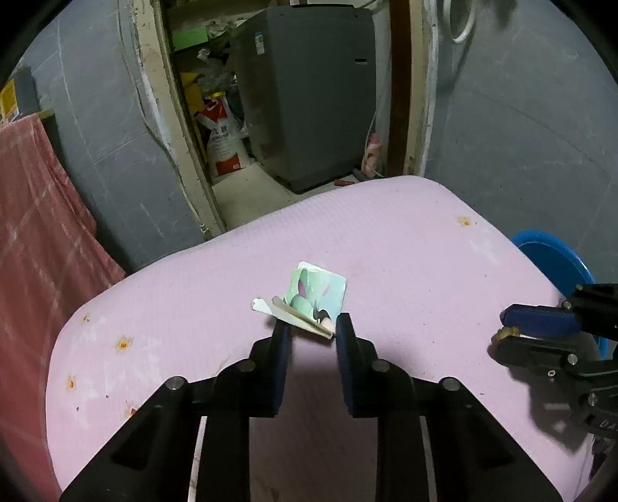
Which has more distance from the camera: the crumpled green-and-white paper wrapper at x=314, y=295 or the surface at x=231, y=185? the surface at x=231, y=185
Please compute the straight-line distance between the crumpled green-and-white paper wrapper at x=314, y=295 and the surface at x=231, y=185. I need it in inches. 49.8 inches
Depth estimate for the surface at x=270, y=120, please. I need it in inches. 34.3 inches
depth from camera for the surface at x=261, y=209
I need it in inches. 41.9 inches
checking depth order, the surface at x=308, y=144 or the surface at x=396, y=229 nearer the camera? the surface at x=396, y=229
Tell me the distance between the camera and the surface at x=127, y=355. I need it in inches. 4.5 inches
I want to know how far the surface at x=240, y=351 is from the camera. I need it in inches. 4.8 inches
